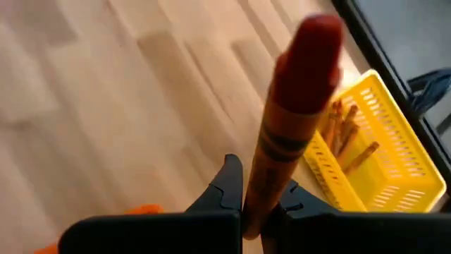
Suppose two copies of the red crayon slid sideways at the same speed in opposite directions. Which way, right or left, is the one that exits the photo first going?
1. right
2. left
1. right
Which half of a mirrored copy of this photo contains the red crayon, right or left?
1. left
2. right
1. left
